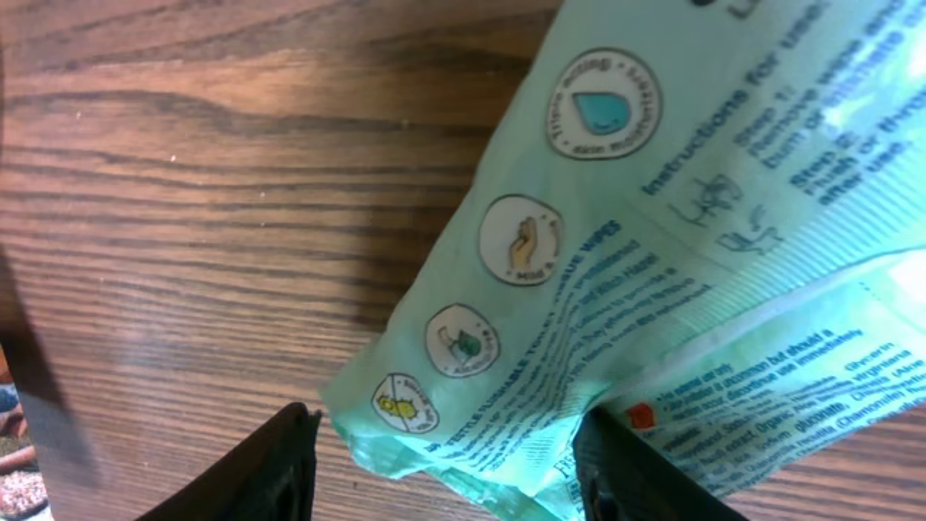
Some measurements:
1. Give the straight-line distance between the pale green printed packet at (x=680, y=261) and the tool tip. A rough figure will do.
About 2 inches.
